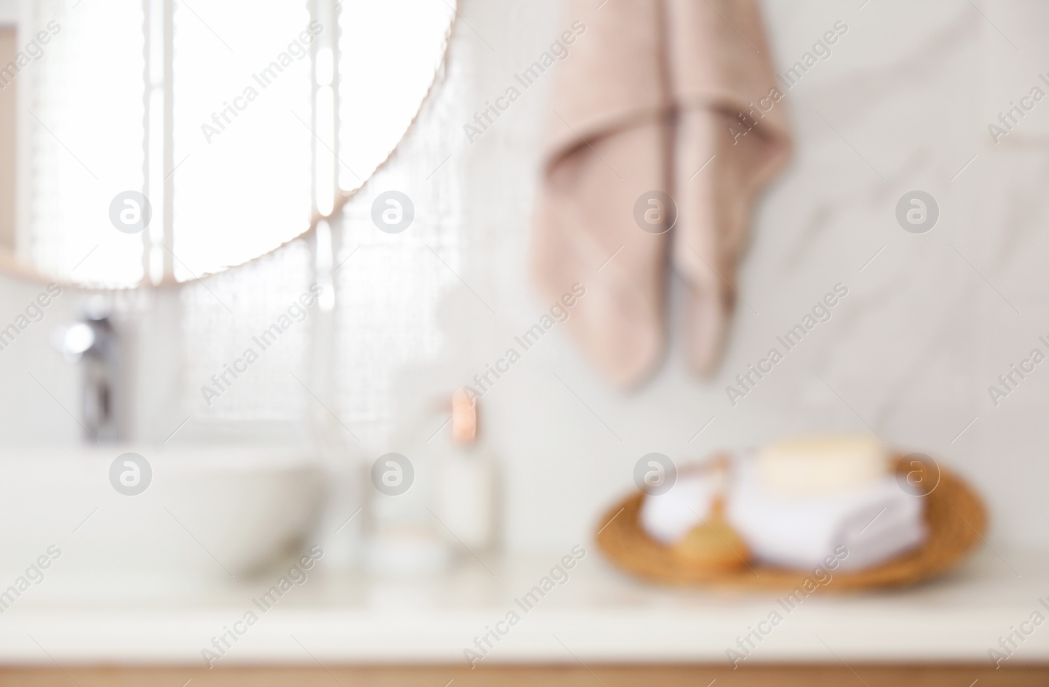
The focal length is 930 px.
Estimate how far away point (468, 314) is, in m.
1.070
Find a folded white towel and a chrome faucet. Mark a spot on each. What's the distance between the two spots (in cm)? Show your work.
Folded white towel: pixel (825, 522), depth ≈ 79.5 cm
Chrome faucet: pixel (94, 367), depth ≈ 103.8 cm
Difference in the image plane ≈ 75.0 cm
Depth difference = 103.8 - 79.5 = 24.3 cm
Straight-line distance = √(difference in the image plane² + depth difference²) = √(75.0² + 24.3²) = 78.8 cm
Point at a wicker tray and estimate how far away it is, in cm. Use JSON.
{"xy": [907, 569], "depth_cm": 78.6}
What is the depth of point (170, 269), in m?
1.082
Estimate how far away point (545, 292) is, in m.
1.030
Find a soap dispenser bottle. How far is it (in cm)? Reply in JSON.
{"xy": [467, 482], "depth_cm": 100.4}
